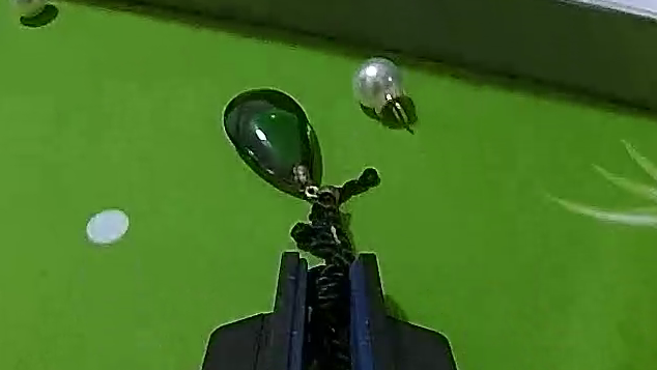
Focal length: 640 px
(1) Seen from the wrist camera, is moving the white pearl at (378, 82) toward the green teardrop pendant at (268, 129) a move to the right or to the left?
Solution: left
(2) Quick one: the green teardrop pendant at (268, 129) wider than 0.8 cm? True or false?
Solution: true
